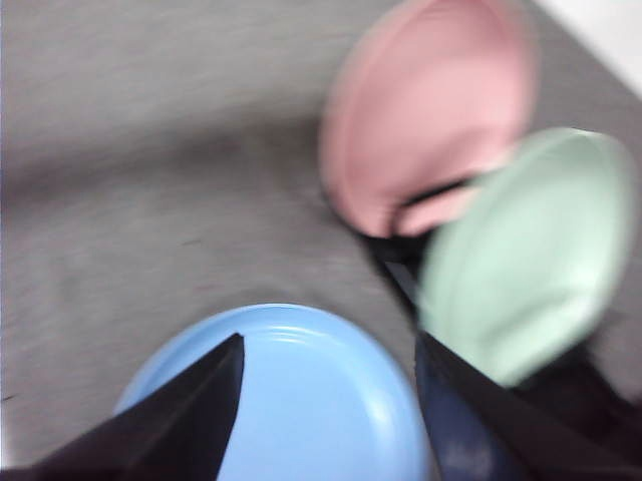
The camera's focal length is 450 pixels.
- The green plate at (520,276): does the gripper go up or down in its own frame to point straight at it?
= down
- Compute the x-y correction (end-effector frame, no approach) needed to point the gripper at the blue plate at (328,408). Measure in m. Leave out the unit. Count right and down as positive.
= -0.001, +0.156
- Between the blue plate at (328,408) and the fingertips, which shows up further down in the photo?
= the blue plate at (328,408)
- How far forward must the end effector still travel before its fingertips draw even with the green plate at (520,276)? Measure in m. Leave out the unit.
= 0.203
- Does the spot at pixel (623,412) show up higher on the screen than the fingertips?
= no
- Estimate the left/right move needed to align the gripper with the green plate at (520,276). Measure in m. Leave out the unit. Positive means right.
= +0.143
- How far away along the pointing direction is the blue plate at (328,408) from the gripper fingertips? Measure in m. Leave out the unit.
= 0.152
